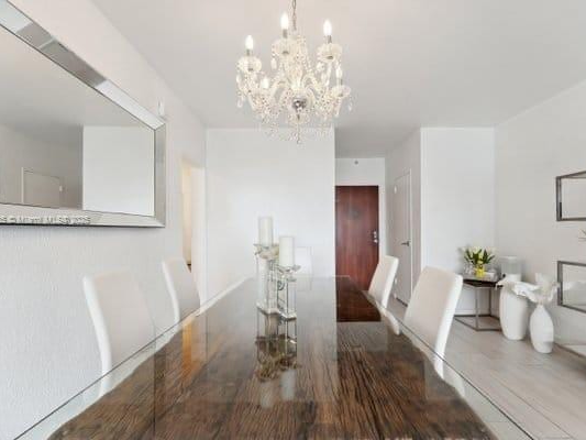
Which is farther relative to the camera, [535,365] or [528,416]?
[535,365]

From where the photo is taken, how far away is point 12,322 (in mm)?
1378

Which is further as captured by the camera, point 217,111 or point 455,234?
point 455,234

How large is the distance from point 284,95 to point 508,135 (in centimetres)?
334

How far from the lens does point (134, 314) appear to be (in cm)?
140

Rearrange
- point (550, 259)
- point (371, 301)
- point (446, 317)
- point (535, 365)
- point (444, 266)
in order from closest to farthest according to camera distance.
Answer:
point (446, 317), point (371, 301), point (535, 365), point (550, 259), point (444, 266)

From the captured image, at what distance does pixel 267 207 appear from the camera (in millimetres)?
4382

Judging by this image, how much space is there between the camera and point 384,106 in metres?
3.58

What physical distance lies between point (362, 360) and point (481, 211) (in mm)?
4057

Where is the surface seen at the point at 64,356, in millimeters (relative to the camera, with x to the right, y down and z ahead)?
(-1113, 666, 1692)

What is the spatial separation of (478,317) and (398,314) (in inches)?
38.5

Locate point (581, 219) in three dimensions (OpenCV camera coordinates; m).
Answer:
(2.16, 0.00, 2.62)

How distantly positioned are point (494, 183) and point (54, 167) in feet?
15.1

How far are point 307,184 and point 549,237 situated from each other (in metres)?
2.59

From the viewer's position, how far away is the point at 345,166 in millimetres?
6396

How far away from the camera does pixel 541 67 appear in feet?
8.92

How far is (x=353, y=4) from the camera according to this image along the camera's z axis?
1909mm

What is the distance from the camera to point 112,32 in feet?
6.86

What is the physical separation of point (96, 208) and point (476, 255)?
3.92 meters

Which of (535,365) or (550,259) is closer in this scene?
(535,365)

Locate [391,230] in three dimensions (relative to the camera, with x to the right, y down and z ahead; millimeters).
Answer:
(1691, 178, 5952)

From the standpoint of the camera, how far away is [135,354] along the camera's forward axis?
3.53ft

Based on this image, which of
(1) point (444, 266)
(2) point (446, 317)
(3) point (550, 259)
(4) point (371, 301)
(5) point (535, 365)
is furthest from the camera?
(1) point (444, 266)
